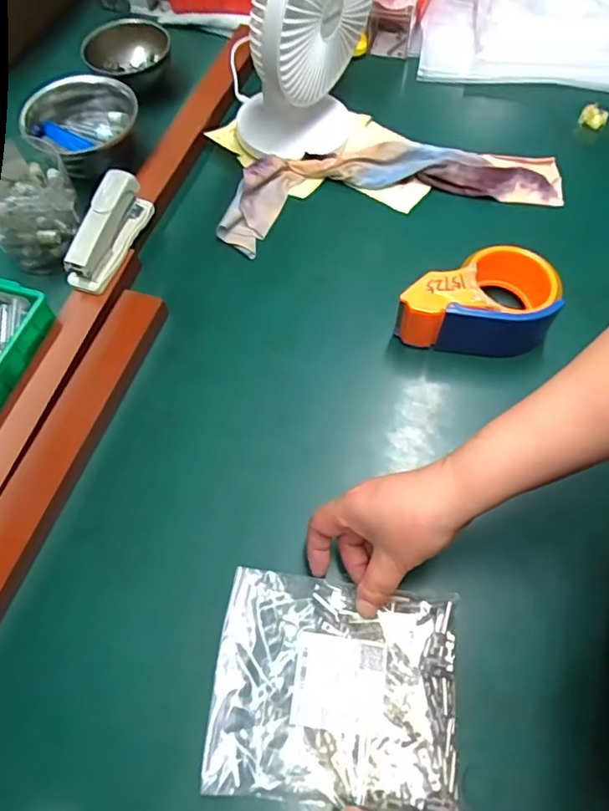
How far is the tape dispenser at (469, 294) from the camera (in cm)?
51.4
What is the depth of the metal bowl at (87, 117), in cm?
62.0
